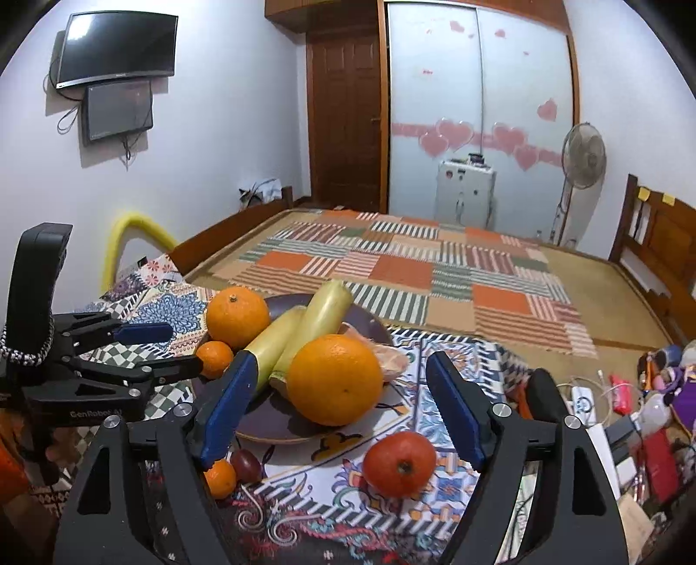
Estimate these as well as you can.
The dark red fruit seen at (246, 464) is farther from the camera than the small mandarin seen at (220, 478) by 20 mm.
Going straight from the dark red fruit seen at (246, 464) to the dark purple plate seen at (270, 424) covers 39 mm.
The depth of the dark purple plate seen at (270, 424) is 182 mm.
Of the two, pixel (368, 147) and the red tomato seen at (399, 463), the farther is pixel (368, 147).
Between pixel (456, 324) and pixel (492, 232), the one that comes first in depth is pixel (456, 324).
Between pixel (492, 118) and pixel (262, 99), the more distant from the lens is pixel (262, 99).
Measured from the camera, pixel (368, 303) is 667 mm away.
